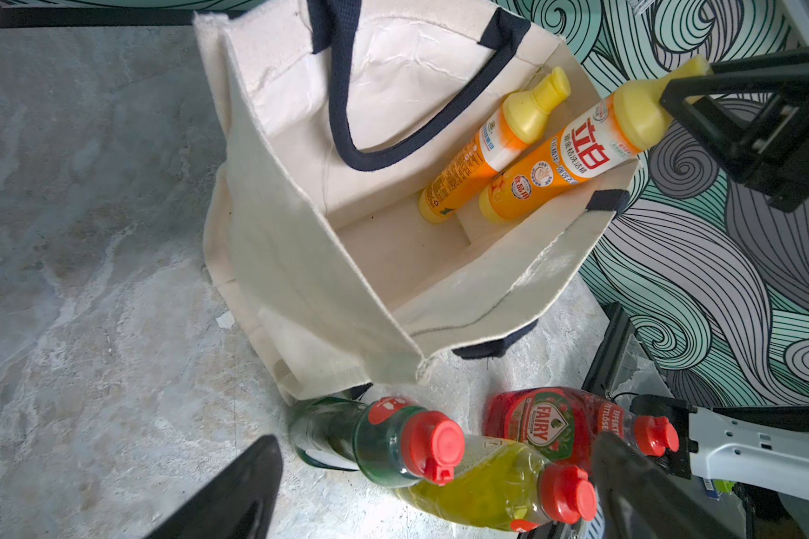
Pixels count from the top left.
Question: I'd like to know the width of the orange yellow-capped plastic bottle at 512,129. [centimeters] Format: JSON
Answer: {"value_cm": 5.1}

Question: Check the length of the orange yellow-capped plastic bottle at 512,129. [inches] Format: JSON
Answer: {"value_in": 9.0}

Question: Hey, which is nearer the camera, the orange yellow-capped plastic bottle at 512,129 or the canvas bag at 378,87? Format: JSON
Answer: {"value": "canvas bag"}

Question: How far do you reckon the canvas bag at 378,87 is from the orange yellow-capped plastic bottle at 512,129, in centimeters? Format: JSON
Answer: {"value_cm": 15.0}

